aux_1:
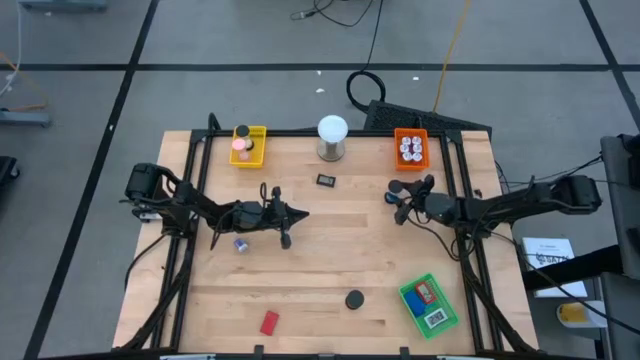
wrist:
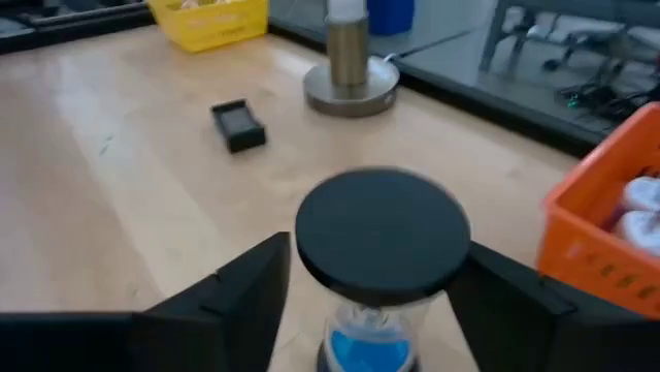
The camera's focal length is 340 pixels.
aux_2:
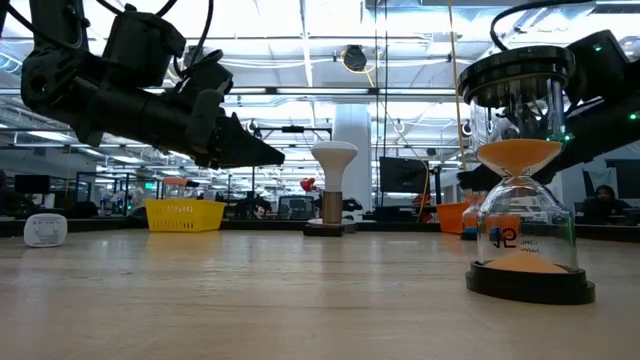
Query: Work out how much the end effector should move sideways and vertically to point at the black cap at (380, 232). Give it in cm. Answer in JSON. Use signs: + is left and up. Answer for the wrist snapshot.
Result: {"left_cm": -0.2, "up_cm": 1.7}
